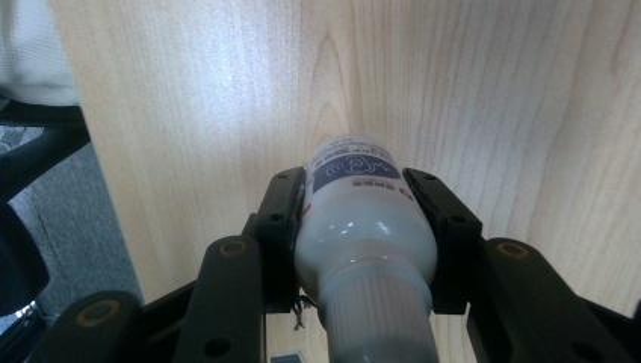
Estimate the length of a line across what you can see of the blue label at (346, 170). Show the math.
Physical span ≈ 2.1 cm
Edge pixels: (315, 176), (390, 163)
Apparent span = √((390 − 315)² + (176 − 163)²) = 76 px
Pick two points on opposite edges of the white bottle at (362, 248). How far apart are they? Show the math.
Physical span ≈ 3.2 cm
Edge pixels: (295, 249), (435, 247)
Apparent span = √((435 − 295)² + (249 − 247)²) = 140 px
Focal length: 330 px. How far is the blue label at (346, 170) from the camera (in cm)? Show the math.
Depth = focal length × physical span ÷ apparent span = 330 × 2.1 ÷ 76 = 9.1 cm
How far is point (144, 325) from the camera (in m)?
0.06
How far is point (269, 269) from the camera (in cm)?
7.8
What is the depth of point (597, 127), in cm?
15.8
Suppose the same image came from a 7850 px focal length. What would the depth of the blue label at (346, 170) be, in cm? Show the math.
Depth = focal length × physical span ÷ apparent span = 7850 × 2.1 ÷ 76 = 216.9 cm
